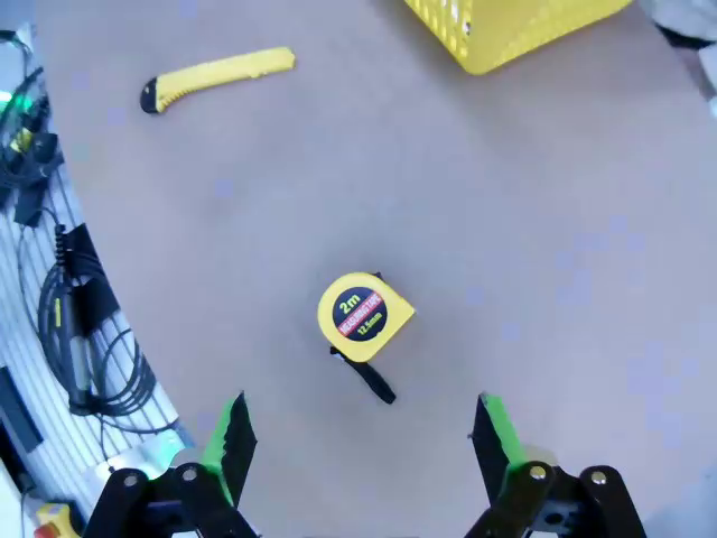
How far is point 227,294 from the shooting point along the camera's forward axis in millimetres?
317

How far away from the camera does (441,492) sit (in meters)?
0.306

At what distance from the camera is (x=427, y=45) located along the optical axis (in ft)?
0.968

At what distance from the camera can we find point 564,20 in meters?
0.227

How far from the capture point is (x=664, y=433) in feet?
0.938

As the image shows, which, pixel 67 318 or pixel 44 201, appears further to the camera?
pixel 44 201

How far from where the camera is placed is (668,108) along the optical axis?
274 millimetres

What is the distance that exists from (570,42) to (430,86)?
14.2cm

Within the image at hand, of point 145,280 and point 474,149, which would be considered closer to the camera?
point 474,149

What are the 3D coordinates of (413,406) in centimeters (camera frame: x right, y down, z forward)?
(4.3, 9.8, 30.6)

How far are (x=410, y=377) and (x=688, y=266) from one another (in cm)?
27.1

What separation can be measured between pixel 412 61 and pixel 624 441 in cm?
37.6

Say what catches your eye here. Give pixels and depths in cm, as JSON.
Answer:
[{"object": "basket", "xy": [509, 28], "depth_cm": 19.7}, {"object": "tape measure", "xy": [361, 318], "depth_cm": 28.6}]

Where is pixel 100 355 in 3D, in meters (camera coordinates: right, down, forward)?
(-0.364, 0.106, 0.486)

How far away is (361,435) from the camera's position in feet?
1.018

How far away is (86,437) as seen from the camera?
49.7cm

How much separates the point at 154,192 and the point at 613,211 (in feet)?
1.280

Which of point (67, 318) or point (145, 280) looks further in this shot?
point (67, 318)
